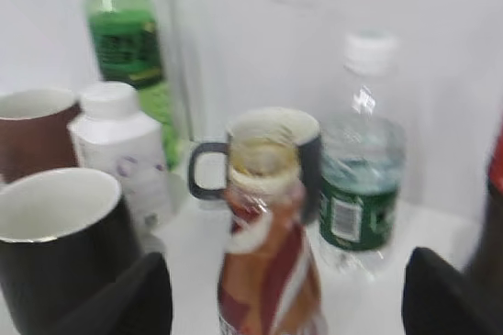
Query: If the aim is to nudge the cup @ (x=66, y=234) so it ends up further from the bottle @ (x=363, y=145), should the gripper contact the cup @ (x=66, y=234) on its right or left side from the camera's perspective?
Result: right
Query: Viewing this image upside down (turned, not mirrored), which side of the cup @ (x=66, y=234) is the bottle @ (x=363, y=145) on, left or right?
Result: left
